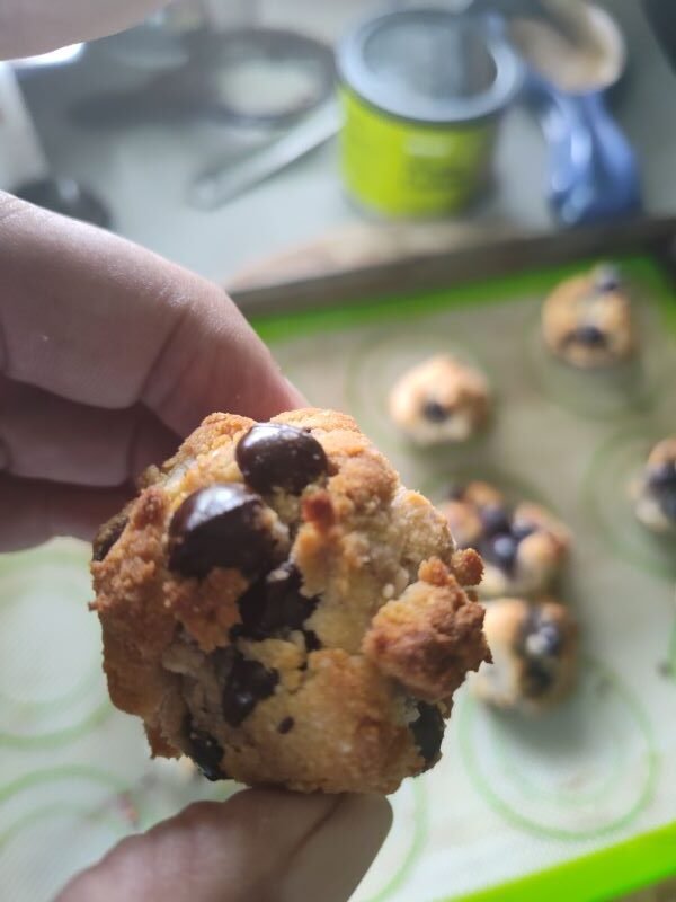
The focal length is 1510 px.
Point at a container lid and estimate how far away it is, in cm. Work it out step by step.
Pixel: (432, 65)
Edge pixels: (337, 54), (522, 74)
Apparent size = √((522 − 337)² + (74 − 54)²) = 186 px
Real size ≈ 10.1 cm
Distance from the camera = focal length × real size / apparent size = 1510 × 10.1 / 186 = 82.0 cm
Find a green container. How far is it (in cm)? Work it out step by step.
Pixel: (421, 108)
Edge pixels: (394, 214), (446, 11)
Apparent size = √((446 − 394)² + (214 − 11)²) = 210 px
Real size ≈ 11.3 cm
Distance from the camera = focal length × real size / apparent size = 1510 × 11.3 / 210 = 81.3 cm
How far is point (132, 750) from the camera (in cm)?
65.4
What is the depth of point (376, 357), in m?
0.771
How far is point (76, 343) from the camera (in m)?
0.572
